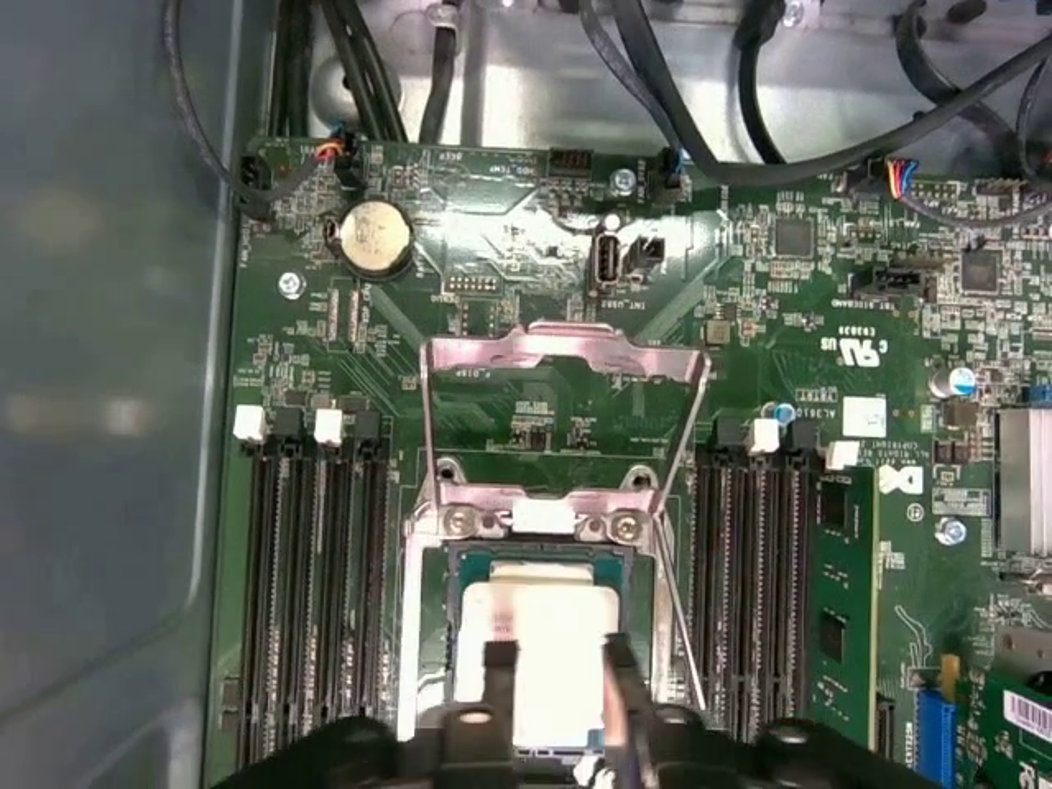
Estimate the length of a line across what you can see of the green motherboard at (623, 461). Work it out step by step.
True size ~ 22.4 cm
Endpoints: (227, 461), (996, 461)
Size in the image = 996 - 227 = 769 px
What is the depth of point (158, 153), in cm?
14.7
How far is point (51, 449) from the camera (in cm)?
11.6
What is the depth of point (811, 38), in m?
0.21
